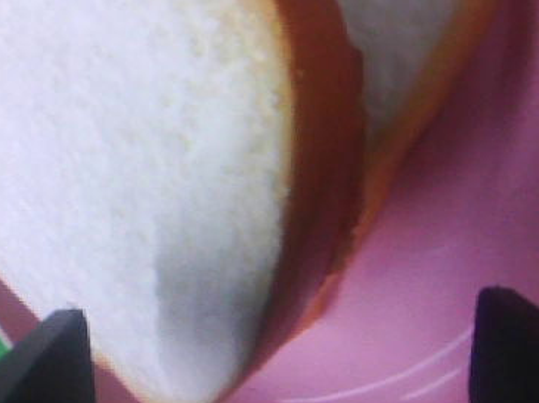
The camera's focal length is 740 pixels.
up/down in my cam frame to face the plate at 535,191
Up
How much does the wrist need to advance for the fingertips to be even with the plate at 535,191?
Approximately 3.2 centimeters
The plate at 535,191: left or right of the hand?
Right
